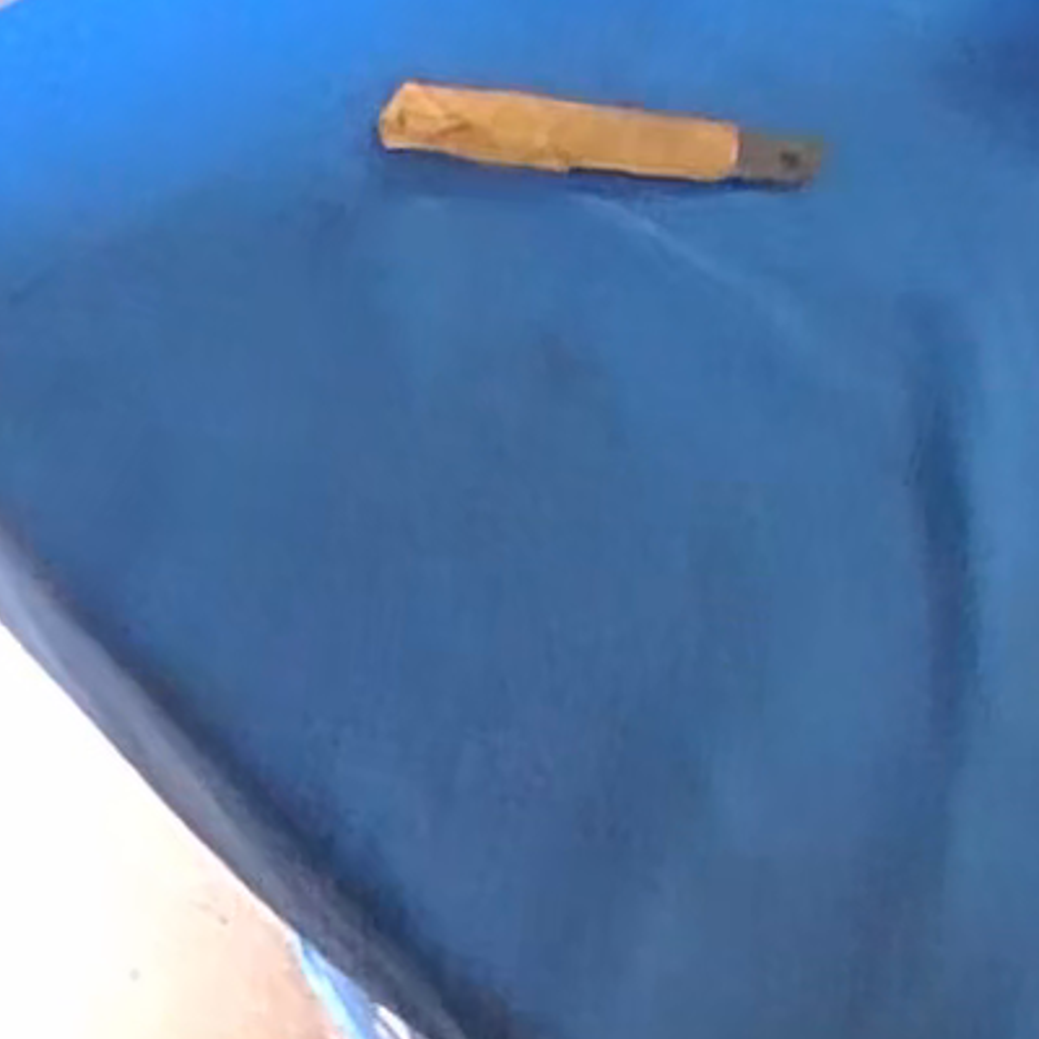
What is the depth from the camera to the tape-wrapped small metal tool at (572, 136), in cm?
46.9
